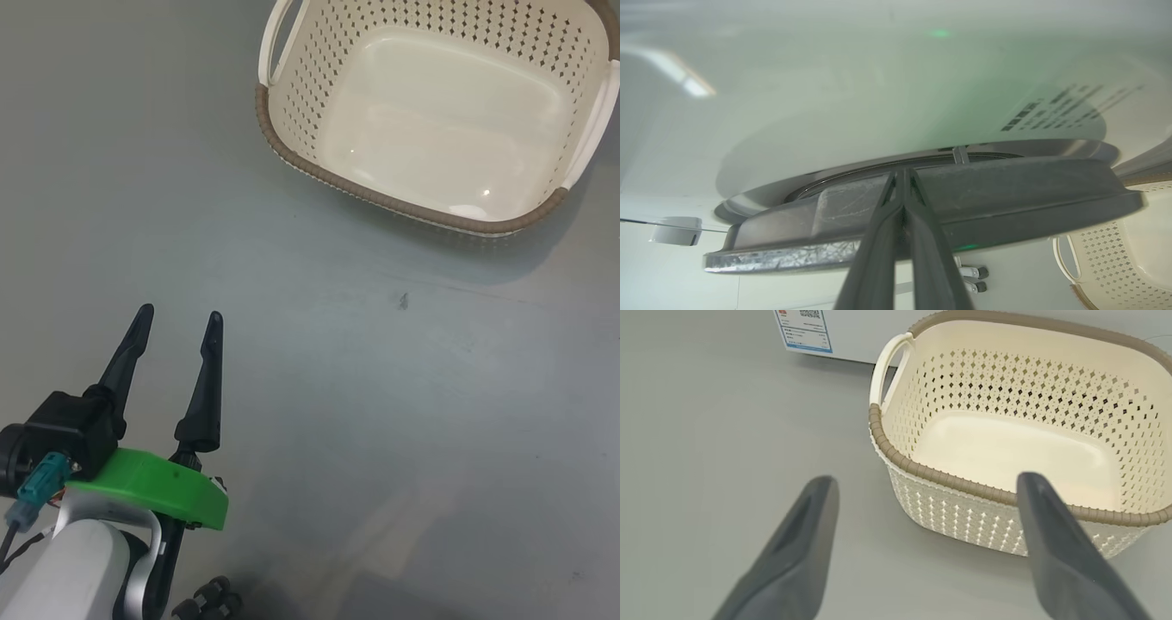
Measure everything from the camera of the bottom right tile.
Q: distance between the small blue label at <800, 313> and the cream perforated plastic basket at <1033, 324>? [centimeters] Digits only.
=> 27.7
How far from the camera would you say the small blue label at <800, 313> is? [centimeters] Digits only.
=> 55.2
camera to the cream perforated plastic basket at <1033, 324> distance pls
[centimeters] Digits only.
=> 46.5
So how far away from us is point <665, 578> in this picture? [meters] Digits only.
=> 0.471
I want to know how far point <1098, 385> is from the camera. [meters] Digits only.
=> 0.492
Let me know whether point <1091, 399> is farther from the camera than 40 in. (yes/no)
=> No.
